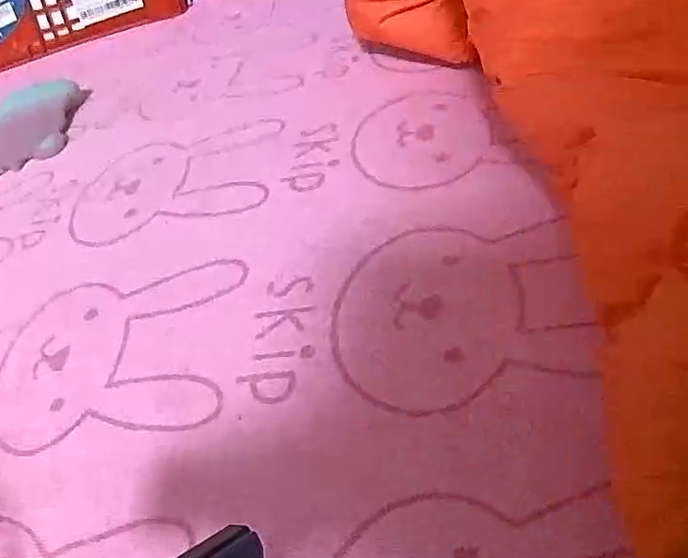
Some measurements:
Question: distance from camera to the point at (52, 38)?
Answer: 504mm

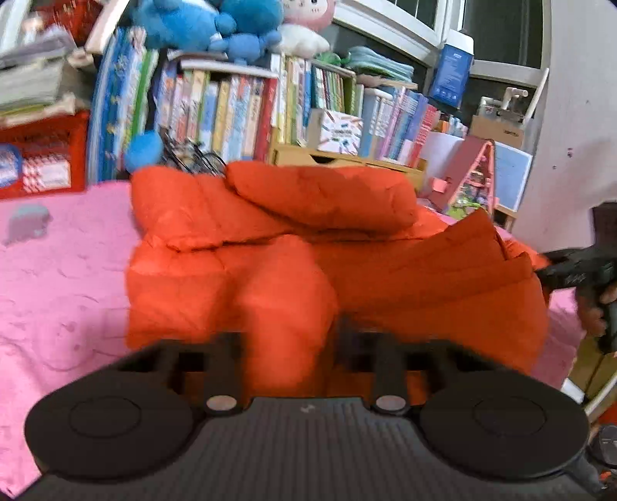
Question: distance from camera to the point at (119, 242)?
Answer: 252mm

